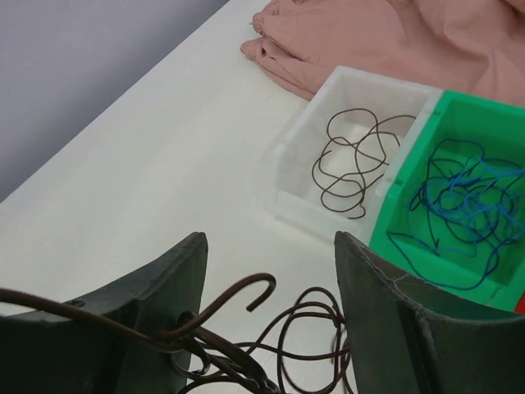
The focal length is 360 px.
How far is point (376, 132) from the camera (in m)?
0.403
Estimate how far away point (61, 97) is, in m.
0.567
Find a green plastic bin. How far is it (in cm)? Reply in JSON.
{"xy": [524, 135], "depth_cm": 33.1}
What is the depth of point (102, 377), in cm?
6.2
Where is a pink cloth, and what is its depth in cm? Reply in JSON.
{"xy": [522, 52], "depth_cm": 44.4}
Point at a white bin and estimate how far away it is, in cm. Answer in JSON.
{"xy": [355, 89], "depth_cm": 40.7}
